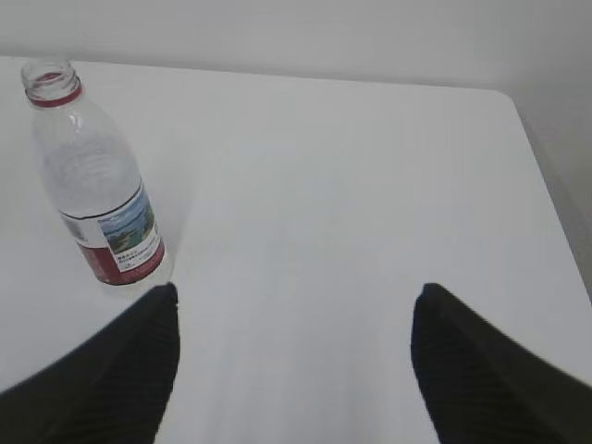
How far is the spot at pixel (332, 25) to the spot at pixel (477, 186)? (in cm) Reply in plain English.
The segment joining the spot at pixel (332, 25) and the spot at pixel (477, 186) has a length of 29.1 centimeters.
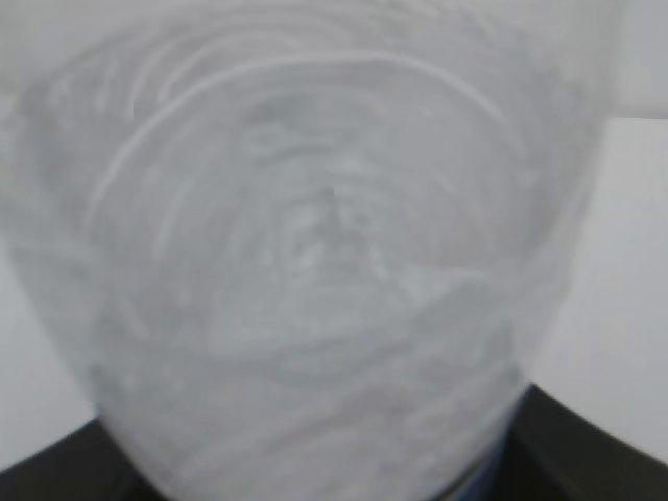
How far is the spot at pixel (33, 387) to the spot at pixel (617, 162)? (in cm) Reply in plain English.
The segment joining the spot at pixel (33, 387) and the spot at pixel (617, 162) has a length of 37.3 centimeters.
